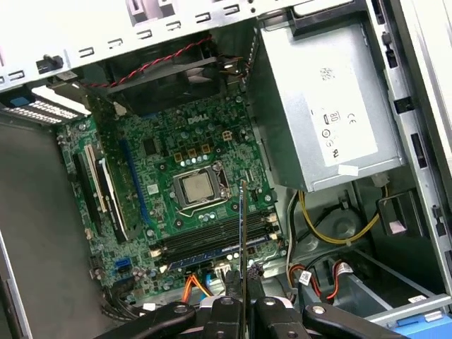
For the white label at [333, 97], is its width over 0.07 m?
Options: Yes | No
No

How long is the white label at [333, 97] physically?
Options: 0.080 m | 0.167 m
0.080 m

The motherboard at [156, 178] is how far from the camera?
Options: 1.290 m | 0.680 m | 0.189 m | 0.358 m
0.358 m

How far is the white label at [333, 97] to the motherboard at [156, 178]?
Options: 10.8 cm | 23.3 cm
23.3 cm

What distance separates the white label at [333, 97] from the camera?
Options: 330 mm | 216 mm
216 mm

